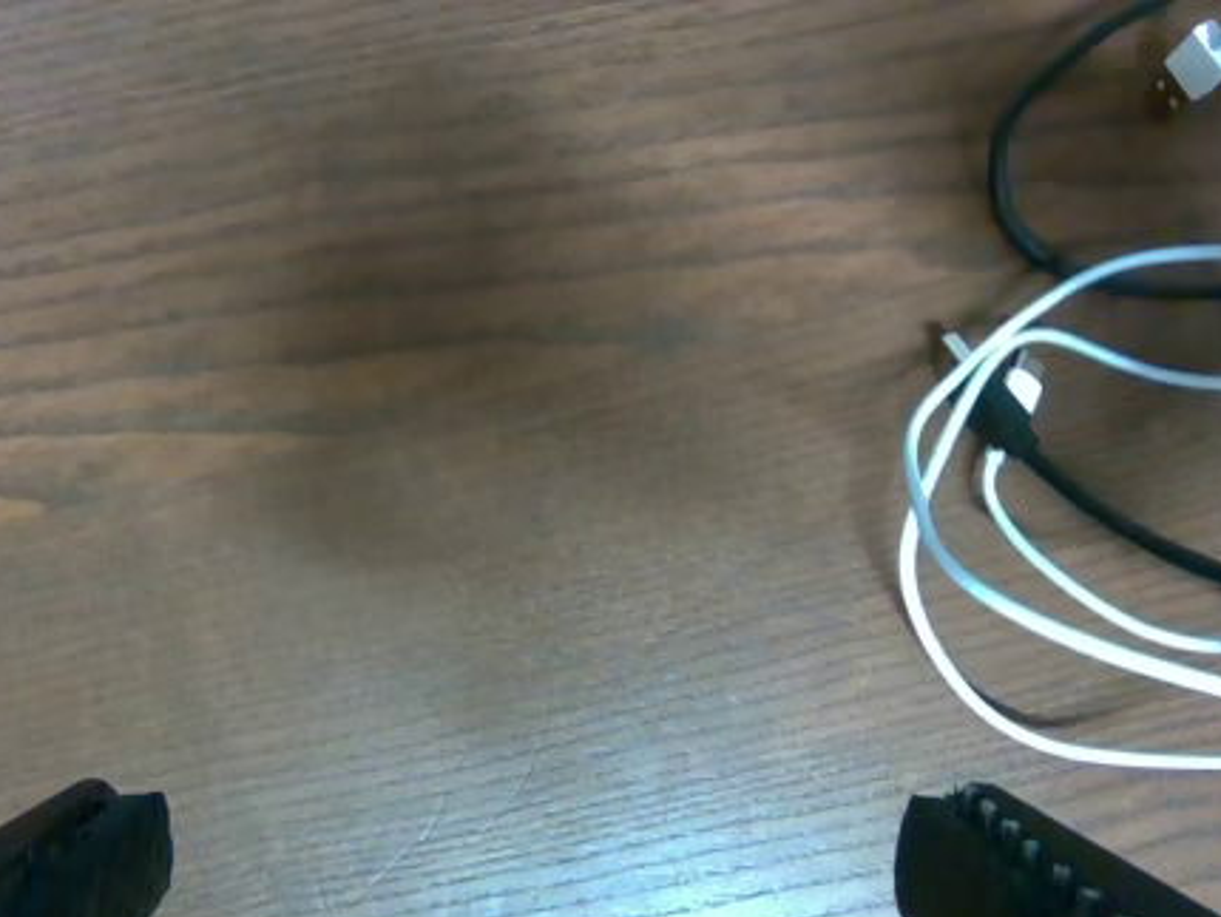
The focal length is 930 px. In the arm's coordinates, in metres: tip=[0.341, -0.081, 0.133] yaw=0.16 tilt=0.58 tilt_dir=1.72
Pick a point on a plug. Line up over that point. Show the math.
Plug: at (1202, 61)
Where the gripper would land: (528, 709)
Gap right in the image ~ 0.179 m
Gap up in the image ~ 0.172 m
Image right, in the arm's axes = (cos(yaw), sin(yaw)) = (cos(0.16), sin(0.16)) = (0.987, 0.159)
Image up, in the arm's axes = (-sin(yaw), cos(yaw)) = (-0.159, 0.987)
Move = gap right * image right + gap up * image up = 0.179 * (0.987, 0.159) + 0.172 * (-0.159, 0.987) = (0.149, 0.198) m
New position = tip + move = (0.341, -0.081) + (0.149, 0.198) = (0.490, 0.117) m
Distance to move = sqrt(0.149**2 + 0.198**2) = 0.248 m
Lined up before moving (within 0.02 m)? 0.248 >= 0.02, so no
